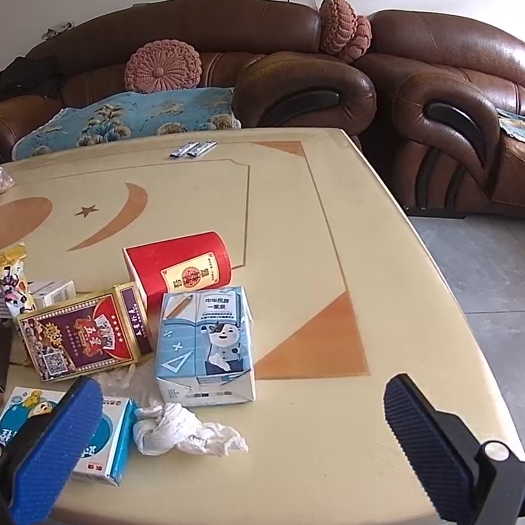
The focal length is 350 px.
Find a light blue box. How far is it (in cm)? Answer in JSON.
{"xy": [203, 364], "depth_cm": 22.2}
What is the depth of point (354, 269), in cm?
35.6
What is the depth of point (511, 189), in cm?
111.8
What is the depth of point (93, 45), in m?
1.44
